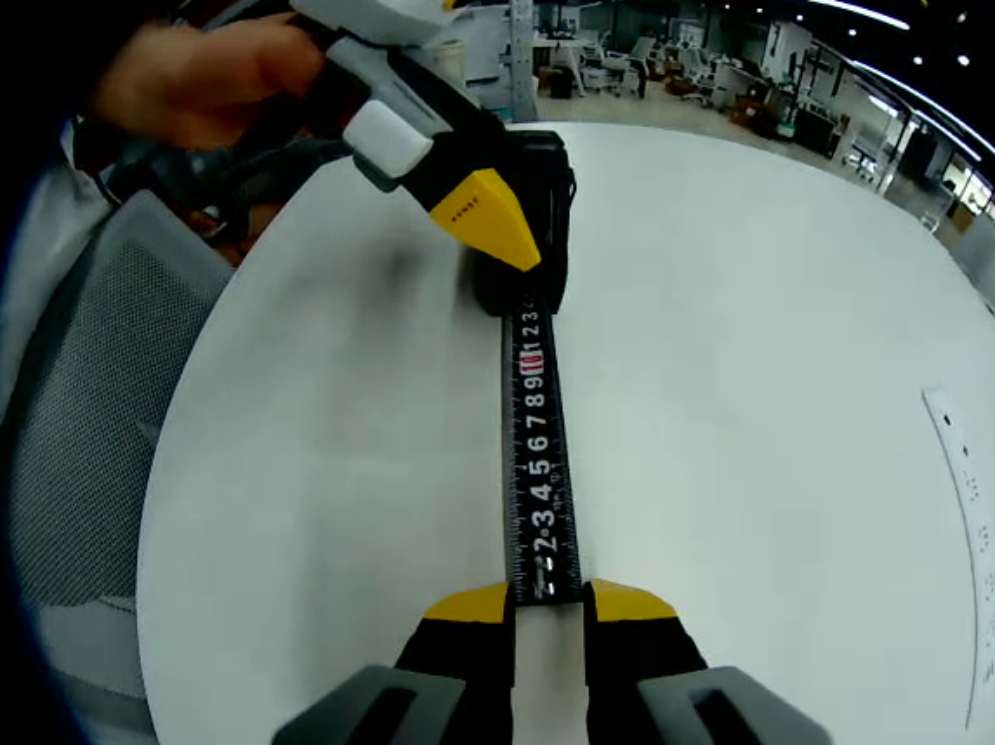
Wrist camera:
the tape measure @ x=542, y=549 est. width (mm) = 23
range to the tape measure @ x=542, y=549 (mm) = 117
